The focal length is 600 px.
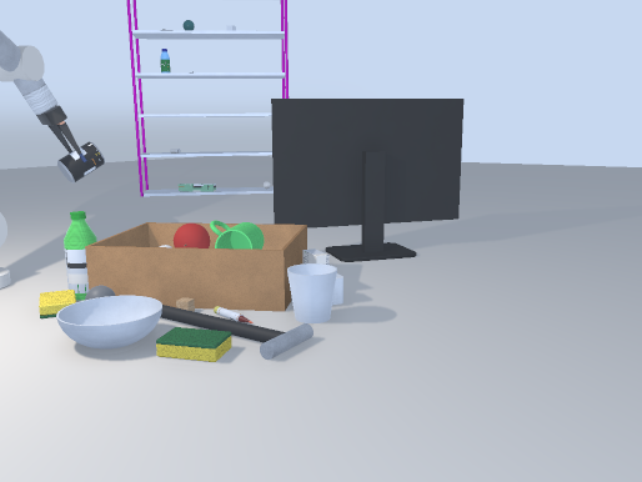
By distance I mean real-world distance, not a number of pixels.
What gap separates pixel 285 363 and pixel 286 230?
566mm

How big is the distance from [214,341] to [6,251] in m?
1.110

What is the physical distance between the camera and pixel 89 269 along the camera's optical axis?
1179 millimetres

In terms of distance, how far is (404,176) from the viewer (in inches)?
64.75

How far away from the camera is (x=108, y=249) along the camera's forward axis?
3.823 feet

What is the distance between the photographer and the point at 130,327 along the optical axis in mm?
917

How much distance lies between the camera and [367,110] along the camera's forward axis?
5.182 feet

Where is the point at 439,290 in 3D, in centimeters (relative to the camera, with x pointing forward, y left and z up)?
(128.8, -25.3, -10.6)

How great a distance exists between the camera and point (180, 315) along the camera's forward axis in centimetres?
106.3

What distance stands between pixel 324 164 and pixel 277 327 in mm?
633

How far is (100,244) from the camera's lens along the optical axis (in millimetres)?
1220

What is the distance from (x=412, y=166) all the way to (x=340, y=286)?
588 mm

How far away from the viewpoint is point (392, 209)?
5.420 ft

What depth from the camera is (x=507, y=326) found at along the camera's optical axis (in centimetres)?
105.5

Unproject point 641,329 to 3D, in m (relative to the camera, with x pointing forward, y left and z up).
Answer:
(1.041, -0.551, -0.152)

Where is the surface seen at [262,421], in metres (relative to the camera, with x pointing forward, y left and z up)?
(0.716, 0.070, -0.218)

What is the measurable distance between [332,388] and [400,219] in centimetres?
92.0
